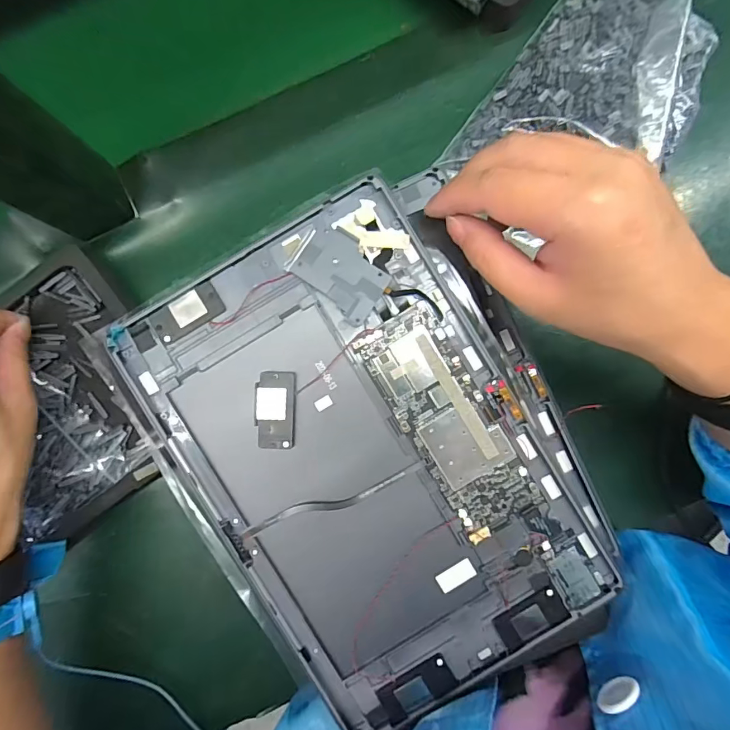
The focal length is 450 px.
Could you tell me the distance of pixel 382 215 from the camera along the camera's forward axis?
9.29 inches

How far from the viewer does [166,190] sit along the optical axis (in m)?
0.317

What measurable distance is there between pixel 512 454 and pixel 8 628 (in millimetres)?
286

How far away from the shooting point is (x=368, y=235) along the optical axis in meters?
0.237

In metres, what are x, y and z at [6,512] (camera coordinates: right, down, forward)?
(-0.194, 0.080, 0.245)

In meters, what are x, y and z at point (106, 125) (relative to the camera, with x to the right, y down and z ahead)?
(-0.175, -0.163, 0.305)

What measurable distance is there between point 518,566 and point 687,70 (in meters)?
0.355

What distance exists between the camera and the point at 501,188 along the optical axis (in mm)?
181

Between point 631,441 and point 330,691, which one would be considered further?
point 631,441

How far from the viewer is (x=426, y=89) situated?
0.319 metres

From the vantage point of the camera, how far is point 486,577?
23.9 cm

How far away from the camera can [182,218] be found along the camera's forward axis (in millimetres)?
319

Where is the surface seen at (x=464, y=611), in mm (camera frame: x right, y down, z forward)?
(54, 132, 240)

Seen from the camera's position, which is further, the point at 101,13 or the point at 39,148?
the point at 101,13

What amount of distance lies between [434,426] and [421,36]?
0.282m

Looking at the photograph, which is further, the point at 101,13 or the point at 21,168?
the point at 101,13

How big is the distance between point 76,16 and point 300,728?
45.8cm

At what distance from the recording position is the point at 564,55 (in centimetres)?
30.2

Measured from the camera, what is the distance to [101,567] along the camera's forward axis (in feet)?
1.082

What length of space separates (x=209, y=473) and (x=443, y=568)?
13.4 centimetres

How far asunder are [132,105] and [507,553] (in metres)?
0.379

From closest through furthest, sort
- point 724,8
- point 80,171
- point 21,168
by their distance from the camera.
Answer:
point 21,168
point 80,171
point 724,8

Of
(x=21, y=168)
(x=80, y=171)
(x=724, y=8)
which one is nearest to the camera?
(x=21, y=168)
